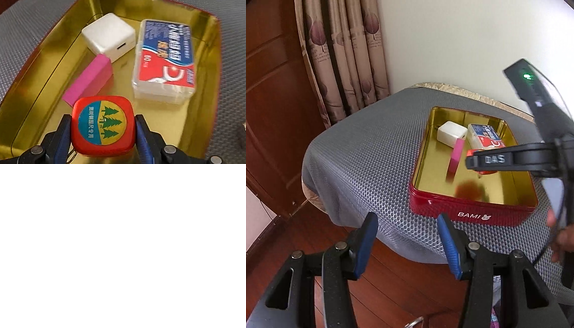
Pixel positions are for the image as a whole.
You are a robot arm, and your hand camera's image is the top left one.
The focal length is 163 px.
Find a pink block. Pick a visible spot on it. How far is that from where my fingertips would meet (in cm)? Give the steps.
Where the fingertips would meet: at (104, 121), depth ≈ 12.9 cm
Pink block: at (89, 81), depth ≈ 15.2 cm
Ahead = object depth − fingertip depth = 15.2 − 12.9 = 2.3 cm
Right of the fingertips ≈ -1.4 cm
Down from the fingertips ≈ -3.2 cm
Total distance = √(ahead² + right² + down²) = √(2.3² + (-1.4)² + (-3.2)²) = 4.2 cm
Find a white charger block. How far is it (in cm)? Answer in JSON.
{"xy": [108, 36], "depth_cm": 17.6}
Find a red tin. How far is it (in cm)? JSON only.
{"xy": [19, 109], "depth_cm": 15.6}
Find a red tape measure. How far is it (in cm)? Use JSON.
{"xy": [103, 126], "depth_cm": 10.2}
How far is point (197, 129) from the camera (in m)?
0.123
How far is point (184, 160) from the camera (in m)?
0.065
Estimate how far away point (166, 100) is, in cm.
15.5
